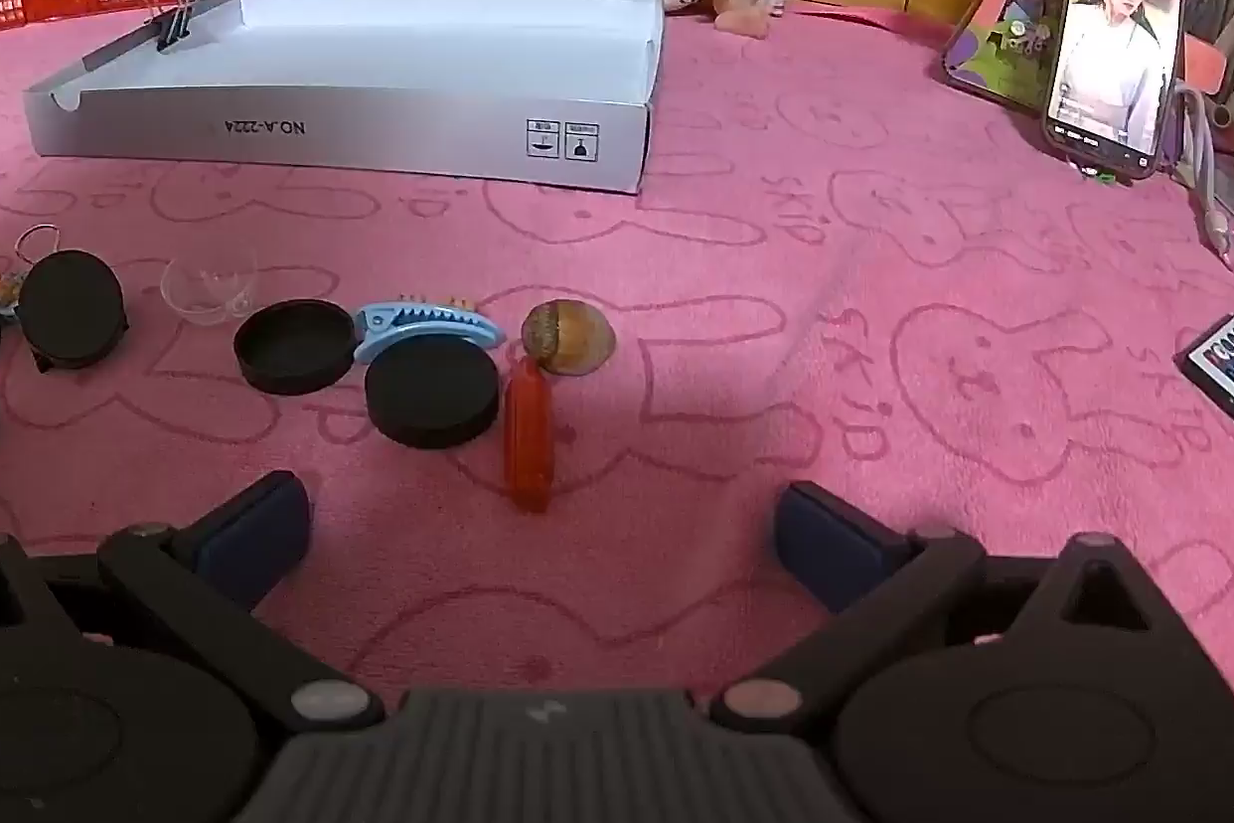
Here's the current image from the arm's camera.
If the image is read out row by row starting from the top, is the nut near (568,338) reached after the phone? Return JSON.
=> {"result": "yes"}
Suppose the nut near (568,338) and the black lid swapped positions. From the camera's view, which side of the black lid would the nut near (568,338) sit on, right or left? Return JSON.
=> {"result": "left"}
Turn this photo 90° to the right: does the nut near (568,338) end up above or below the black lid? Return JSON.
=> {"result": "below"}
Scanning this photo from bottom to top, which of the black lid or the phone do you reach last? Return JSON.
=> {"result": "the phone"}
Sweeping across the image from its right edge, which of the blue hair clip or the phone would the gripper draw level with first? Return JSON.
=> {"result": "the phone"}
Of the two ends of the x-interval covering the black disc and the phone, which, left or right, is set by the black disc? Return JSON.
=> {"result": "left"}
